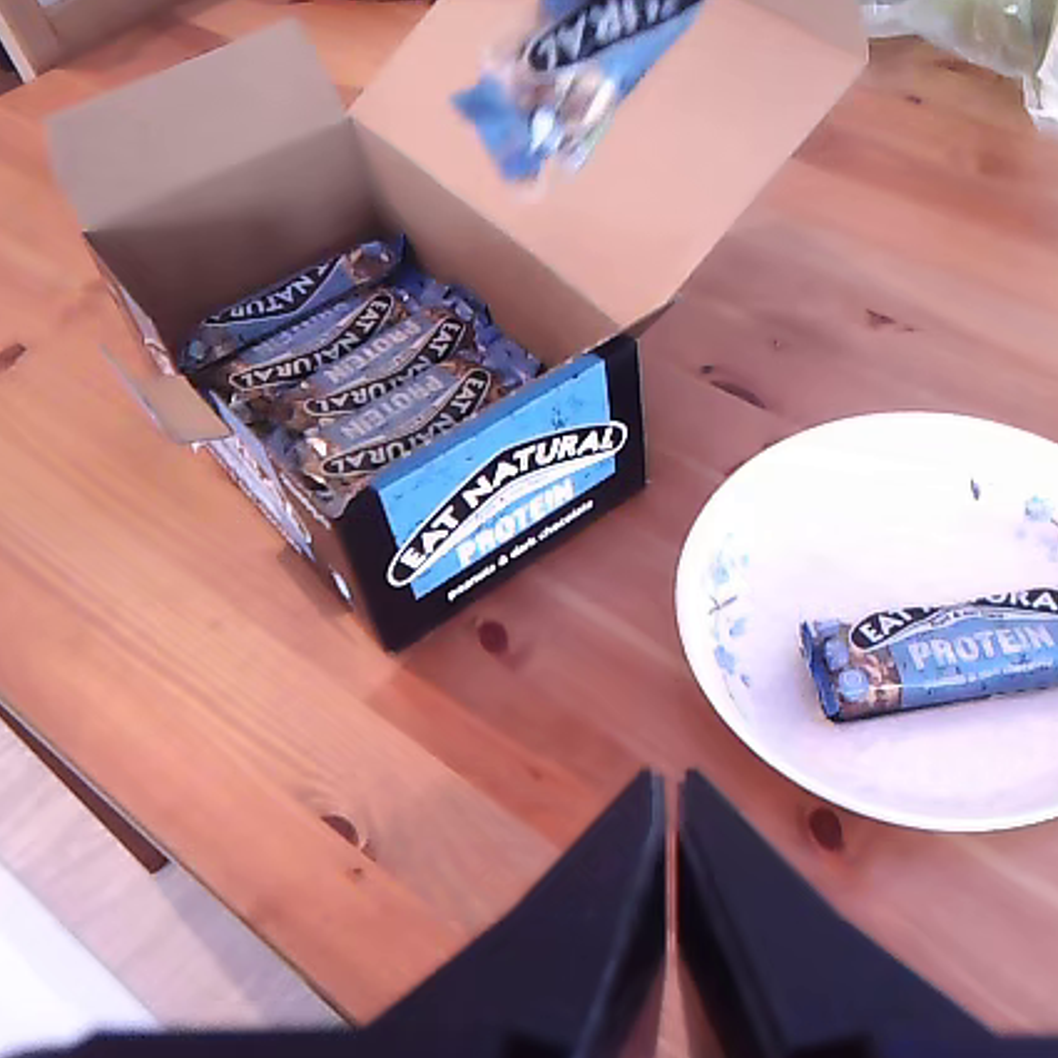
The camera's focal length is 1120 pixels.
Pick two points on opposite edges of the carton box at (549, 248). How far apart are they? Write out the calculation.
Actual size: about 27.6 cm
Endpoints: (150, 411), (791, 151)
Apparent size = sqrt((791 - 150)^2 + (411 - 151)^2) = 692 px
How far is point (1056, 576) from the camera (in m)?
0.462
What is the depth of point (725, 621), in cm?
44.9
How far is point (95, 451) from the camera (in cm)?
55.3
